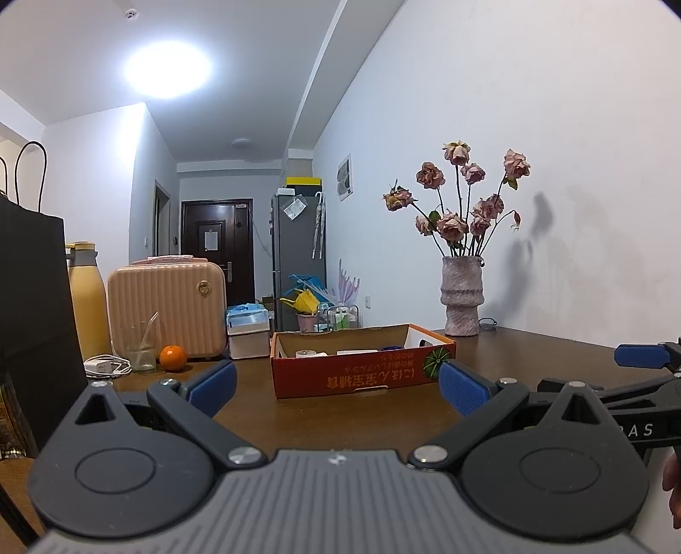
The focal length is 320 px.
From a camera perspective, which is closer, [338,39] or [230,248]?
[338,39]

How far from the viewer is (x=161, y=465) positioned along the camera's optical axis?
0.049 metres

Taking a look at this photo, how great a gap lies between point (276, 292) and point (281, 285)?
115mm

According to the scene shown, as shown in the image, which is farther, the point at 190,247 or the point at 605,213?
the point at 190,247

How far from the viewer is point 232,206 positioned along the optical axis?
4.816 m

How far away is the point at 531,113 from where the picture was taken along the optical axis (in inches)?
30.38

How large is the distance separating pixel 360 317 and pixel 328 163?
5.752 feet

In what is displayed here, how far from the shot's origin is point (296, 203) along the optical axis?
337.6 centimetres

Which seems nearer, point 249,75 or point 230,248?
point 249,75

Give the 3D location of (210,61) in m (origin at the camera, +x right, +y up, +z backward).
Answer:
(-1.091, 1.873, -2.027)

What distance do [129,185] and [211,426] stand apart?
320.3 centimetres

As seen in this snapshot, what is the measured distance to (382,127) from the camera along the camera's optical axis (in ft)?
6.203

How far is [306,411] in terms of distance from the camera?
0.452m

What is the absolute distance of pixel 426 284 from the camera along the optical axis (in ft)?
5.069

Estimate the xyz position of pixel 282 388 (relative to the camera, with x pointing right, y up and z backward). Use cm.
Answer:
(-9.5, -17.1, -50.0)

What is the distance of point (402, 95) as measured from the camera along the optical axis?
1.598 meters

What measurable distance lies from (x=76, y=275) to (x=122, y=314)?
0.583 ft

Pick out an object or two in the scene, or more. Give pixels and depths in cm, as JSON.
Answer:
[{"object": "cardboard box", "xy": [362, 375], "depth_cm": 52.0}, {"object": "tabletop", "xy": [298, 414], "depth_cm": 44.5}]
